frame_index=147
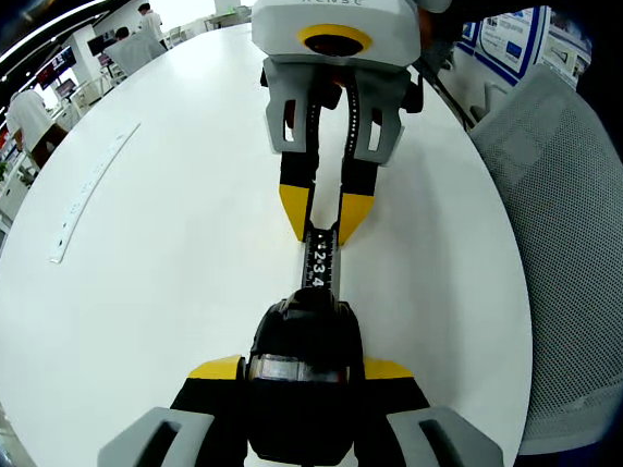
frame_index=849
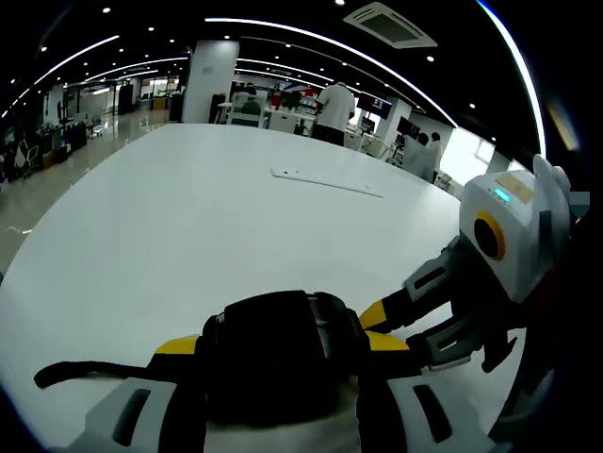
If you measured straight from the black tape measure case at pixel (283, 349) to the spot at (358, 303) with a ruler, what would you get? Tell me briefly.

The distance is about 5.7 in.

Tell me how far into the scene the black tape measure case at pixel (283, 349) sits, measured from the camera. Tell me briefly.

About 2.6 in from the camera.

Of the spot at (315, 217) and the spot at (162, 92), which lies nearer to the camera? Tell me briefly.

Looks like the spot at (315, 217).

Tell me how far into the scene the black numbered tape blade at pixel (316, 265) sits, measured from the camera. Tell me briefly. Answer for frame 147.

I'd estimate 6.6 in.

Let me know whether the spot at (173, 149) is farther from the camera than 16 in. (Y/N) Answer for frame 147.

N.

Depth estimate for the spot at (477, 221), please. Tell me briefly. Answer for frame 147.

The spot at (477, 221) sits about 7.5 in away.

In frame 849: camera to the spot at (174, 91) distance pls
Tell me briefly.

It's roughly 138.8 in from the lens.

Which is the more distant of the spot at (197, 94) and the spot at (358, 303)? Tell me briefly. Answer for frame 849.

The spot at (197, 94) is the farther one.

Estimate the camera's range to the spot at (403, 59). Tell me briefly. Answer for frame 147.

It's about 3.2 in away.

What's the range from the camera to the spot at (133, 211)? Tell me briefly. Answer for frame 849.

Looks like 8.0 in.

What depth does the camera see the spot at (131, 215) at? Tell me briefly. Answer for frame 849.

Estimated at 7.7 in.

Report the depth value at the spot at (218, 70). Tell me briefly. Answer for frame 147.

Close to 16.6 in.

